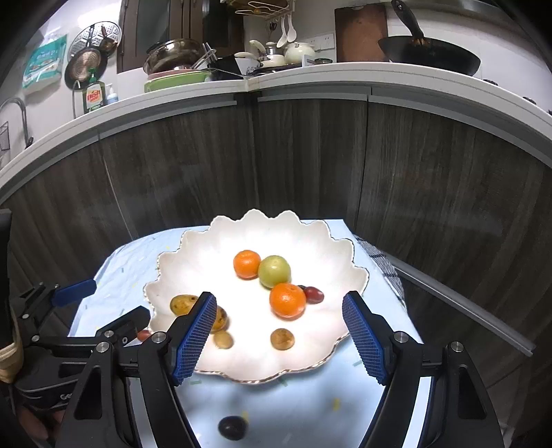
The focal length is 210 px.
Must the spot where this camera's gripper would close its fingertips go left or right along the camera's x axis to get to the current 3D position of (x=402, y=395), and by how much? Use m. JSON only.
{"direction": "right", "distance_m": 0.037}

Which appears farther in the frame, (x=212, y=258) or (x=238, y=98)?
(x=238, y=98)

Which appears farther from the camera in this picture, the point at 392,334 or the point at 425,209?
the point at 425,209

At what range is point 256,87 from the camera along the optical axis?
47.8 cm

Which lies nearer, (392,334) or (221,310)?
(392,334)

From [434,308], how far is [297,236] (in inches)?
14.04

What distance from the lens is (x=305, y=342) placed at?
228 millimetres

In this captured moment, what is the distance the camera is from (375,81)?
259 millimetres

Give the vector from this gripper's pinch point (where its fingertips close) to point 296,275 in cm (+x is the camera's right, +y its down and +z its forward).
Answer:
(2.6, 2.2, 19.9)

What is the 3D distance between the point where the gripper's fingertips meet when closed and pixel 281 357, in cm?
13.1

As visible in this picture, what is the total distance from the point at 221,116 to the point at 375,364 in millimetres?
633

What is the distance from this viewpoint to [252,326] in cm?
25.7

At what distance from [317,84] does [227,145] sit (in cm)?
32.2

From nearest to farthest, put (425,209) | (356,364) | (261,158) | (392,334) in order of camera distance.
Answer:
(392,334) → (356,364) → (425,209) → (261,158)

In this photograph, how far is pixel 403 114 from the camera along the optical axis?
0.27 metres

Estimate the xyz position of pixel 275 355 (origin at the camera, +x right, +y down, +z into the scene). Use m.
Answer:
(-0.004, 0.135, 0.219)

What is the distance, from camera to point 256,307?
0.926 ft

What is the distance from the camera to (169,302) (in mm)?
251

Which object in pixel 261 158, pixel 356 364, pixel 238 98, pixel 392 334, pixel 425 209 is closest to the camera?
pixel 392 334

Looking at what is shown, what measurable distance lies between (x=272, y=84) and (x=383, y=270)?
0.49 meters

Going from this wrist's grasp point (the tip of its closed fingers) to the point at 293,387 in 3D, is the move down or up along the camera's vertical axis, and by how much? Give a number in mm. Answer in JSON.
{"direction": "down", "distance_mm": 128}

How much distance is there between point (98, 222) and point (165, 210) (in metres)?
0.20

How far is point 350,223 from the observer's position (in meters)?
0.48

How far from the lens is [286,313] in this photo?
24.8cm

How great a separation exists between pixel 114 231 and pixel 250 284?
42.8 centimetres

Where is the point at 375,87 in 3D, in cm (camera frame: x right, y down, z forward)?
(17.4, -27.1, 28.4)

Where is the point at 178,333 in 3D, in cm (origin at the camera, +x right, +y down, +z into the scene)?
(-4.2, 4.0, 7.6)
